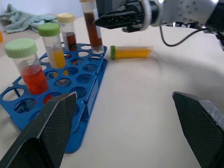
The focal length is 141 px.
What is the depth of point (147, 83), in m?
0.294
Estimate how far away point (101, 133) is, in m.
0.204
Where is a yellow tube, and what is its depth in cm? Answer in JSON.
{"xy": [131, 52], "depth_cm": 37.3}
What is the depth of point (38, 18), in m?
0.578
